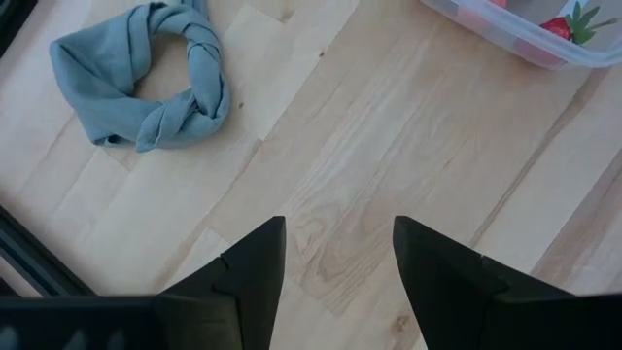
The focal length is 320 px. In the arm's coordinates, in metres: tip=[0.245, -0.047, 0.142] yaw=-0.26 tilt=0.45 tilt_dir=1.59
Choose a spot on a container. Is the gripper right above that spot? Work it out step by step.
Container: at (506, 20)
Going straight down, the gripper lands at: (350, 216)
Gap right in the picture ≈ 0.104 m
Gap up in the picture ≈ 0.130 m
Picture right, in the arm's axes = (cos(yaw), sin(yaw)) = (cos(-0.26), sin(-0.26)) = (0.966, -0.257)
Picture up, in the arm's axes = (-sin(yaw), cos(yaw)) = (0.257, 0.966)
Move = gap right · picture right + gap up · picture up = 0.104 · (0.966, -0.257) + 0.130 · (0.257, 0.966) = (0.134, 0.099) m
Goal = tip + move = (0.245, -0.047) + (0.134, 0.099) = (0.379, 0.052) m
Length of the move = √(0.134² + 0.099²) = 0.167 m
Lined up (within 0.02 m)? 0.167 ≥ 0.02, so no
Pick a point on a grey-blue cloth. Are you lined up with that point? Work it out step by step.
Grey-blue cloth: at (102, 54)
Going straight down, the gripper lands at: (350, 216)
Gap right in the picture ≈ -0.222 m
Gap up in the picture ≈ 0.145 m
Picture right, in the arm's axes = (cos(yaw), sin(yaw)) = (cos(-0.26), sin(-0.26)) = (0.966, -0.257)
Picture up, in the arm's axes = (-sin(yaw), cos(yaw)) = (0.257, 0.966)
Move = gap right · picture right + gap up · picture up = -0.222 · (0.966, -0.257) + 0.145 · (0.257, 0.966) = (-0.177, 0.197) m
Goal = tip + move = (0.245, -0.047) + (-0.177, 0.197) = (0.068, 0.150) m
Length of the move = √((-0.177)² + 0.197²) = 0.265 m
Lined up (within 0.02 m)? 0.265 ≥ 0.02, so no
